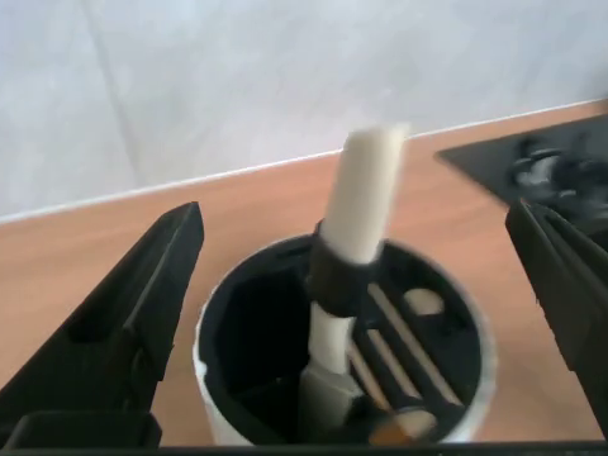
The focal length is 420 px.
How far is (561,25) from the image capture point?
2.573 feet

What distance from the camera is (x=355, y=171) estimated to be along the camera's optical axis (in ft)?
0.50

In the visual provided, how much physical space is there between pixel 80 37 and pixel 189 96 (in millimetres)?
149

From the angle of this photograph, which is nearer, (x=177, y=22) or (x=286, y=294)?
(x=286, y=294)

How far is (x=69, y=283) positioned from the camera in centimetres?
49.2

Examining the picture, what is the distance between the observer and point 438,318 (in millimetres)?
212

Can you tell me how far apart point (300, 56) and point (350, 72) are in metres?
0.10

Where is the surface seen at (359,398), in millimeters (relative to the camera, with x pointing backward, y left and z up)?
(-178, -24, -75)

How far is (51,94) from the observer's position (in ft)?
1.77

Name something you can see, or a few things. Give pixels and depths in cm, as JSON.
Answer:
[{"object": "black slotted insert", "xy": [431, 342], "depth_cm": 19.8}]

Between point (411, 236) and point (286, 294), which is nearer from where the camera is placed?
point (286, 294)

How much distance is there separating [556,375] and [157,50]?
2.038 ft

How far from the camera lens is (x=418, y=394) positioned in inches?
7.03

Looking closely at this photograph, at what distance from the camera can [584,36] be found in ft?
2.69

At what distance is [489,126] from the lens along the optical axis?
0.85m

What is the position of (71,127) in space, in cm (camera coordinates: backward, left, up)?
(-57.2, 31.6, 13.7)

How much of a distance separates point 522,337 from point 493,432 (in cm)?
13.0

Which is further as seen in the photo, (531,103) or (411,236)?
(531,103)
